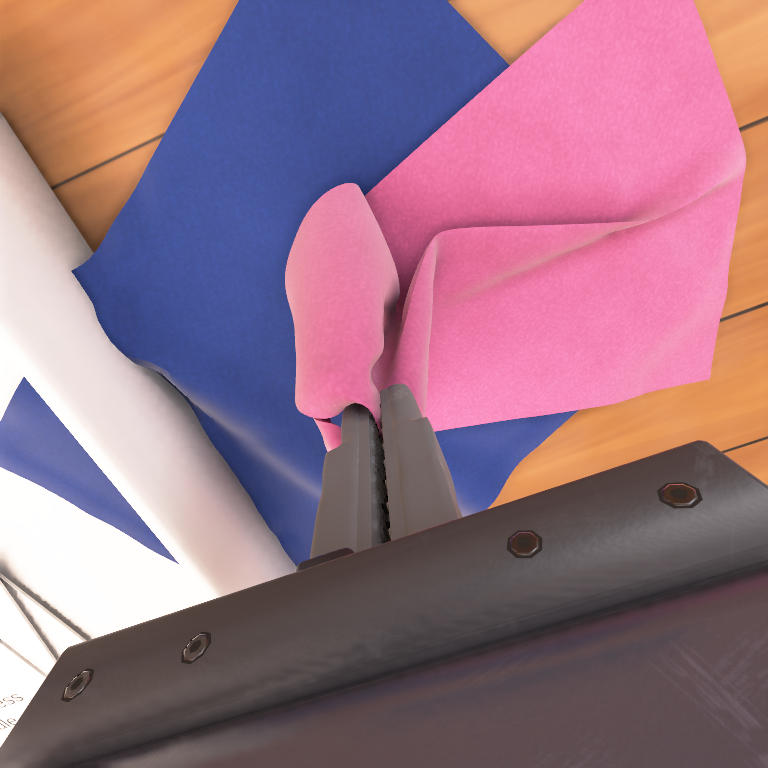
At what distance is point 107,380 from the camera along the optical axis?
0.217 metres

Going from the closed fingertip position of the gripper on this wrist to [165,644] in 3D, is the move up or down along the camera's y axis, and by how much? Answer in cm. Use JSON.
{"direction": "down", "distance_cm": 2.9}

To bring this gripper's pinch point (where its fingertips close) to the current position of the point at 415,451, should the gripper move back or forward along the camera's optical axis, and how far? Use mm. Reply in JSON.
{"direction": "back", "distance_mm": 47}

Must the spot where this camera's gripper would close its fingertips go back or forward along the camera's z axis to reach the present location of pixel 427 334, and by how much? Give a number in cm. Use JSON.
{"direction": "forward", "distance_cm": 3.2}

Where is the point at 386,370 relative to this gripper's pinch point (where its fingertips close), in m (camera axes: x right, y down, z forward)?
(0.001, -0.017, 0.034)

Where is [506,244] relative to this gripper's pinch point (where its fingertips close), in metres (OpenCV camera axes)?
(0.065, -0.086, 0.071)

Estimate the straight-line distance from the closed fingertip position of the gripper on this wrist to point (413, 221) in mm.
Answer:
134

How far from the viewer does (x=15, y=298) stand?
183mm

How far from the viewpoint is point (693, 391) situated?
301 mm

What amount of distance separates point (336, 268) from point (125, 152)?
0.498ft

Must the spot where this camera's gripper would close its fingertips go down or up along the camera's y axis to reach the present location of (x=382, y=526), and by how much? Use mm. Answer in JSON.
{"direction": "down", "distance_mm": 23}

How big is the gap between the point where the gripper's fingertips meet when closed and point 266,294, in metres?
0.138

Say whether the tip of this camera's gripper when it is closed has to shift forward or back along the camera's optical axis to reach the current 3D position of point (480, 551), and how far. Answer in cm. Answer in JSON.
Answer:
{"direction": "back", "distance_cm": 9.7}

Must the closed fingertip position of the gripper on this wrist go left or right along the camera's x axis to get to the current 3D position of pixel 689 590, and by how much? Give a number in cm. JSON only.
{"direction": "right", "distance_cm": 3.3}

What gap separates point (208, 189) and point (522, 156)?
0.170 m

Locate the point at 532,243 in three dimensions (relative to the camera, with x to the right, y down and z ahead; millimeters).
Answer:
(79, -75, 227)

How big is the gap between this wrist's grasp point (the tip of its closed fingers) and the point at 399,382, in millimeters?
19

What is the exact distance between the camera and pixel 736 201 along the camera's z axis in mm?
248

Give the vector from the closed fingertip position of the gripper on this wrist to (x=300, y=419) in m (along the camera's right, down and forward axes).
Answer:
(-0.057, 0.013, 0.133)
